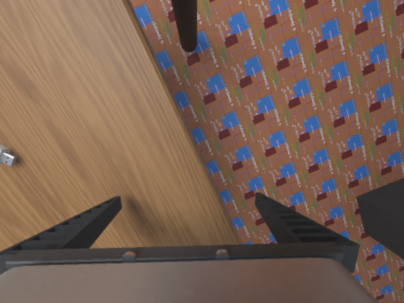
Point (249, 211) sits 107.7 centimeters from the camera.
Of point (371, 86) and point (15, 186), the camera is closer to point (15, 186).
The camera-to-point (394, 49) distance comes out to 87.6 centimeters.
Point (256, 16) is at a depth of 81.8 centimeters.
